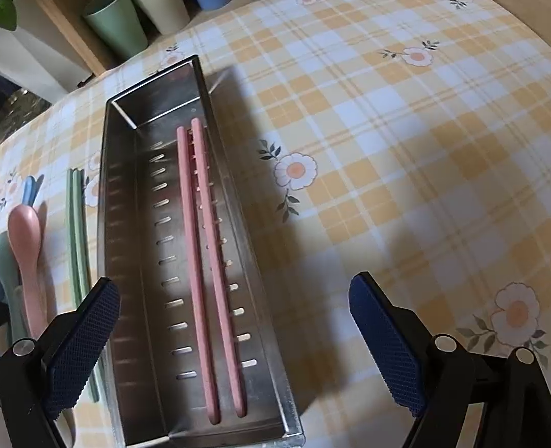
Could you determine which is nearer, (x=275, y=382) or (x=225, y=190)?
(x=275, y=382)

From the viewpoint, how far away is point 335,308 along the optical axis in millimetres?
172

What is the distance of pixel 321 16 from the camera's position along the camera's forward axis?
0.962ft

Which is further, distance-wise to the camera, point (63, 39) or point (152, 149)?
point (63, 39)

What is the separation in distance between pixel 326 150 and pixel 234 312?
0.126 meters

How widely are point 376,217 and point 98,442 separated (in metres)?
0.243

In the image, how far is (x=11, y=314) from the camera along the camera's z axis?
0.659ft

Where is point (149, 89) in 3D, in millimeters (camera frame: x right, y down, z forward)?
(-111, -120, 247)

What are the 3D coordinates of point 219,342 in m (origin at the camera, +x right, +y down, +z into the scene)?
(-0.031, 0.070, 0.174)

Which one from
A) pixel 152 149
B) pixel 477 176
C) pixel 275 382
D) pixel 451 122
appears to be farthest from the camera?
pixel 152 149

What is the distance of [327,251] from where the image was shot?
18.7 centimetres

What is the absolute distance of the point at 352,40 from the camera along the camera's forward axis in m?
0.265

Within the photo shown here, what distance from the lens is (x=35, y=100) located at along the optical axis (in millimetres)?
441

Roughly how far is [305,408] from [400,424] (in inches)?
2.13

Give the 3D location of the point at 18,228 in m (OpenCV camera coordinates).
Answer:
(-0.249, 0.010, 0.234)

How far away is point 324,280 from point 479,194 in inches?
4.71

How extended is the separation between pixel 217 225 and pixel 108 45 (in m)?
0.355

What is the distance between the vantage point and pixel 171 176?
23.7 centimetres

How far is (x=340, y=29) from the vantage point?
27.6 cm

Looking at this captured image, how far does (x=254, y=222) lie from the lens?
0.206 metres

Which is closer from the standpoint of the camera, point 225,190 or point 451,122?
point 225,190

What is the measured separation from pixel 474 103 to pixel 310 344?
220 mm

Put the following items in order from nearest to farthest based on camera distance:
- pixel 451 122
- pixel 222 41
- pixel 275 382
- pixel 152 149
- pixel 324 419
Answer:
pixel 275 382
pixel 324 419
pixel 451 122
pixel 152 149
pixel 222 41
